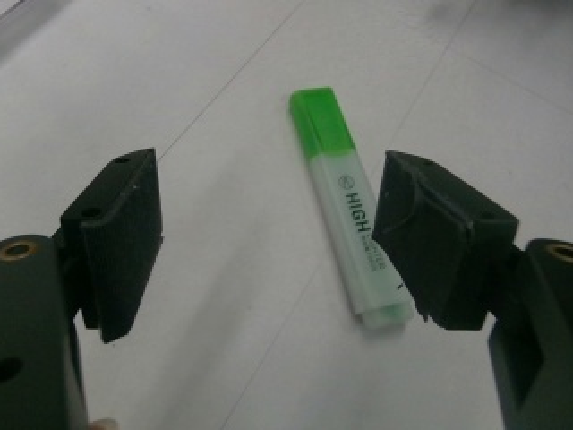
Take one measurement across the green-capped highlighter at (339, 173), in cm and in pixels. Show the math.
Real size: about 11.7 cm
Edge pixels: (313, 90), (387, 322)
Size in the image = sqrt((387 - 313)^2 + (322 - 90)^2) = 244 px
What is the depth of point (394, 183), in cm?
10.4
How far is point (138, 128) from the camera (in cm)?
19.7
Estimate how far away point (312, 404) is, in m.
0.156
